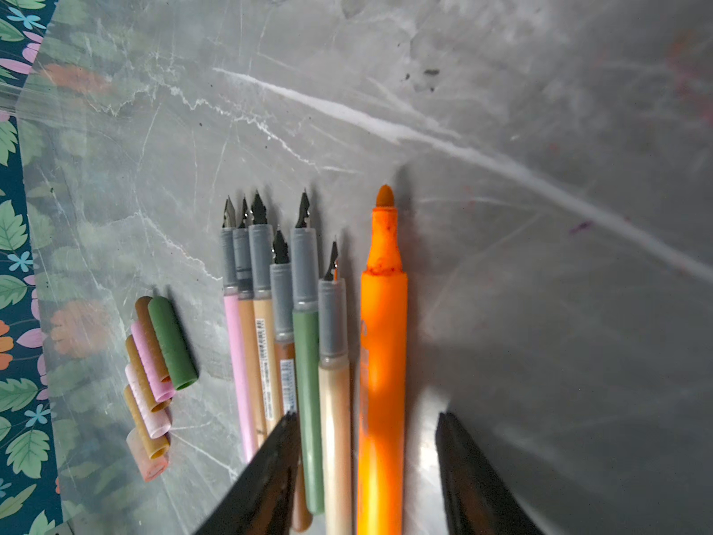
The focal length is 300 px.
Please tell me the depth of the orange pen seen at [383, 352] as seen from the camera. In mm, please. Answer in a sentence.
That's 94 mm.
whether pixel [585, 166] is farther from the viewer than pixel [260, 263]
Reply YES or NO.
NO.
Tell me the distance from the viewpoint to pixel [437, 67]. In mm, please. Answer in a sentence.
The depth is 91 mm.
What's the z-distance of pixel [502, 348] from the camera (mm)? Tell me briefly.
Looks like 86 mm.
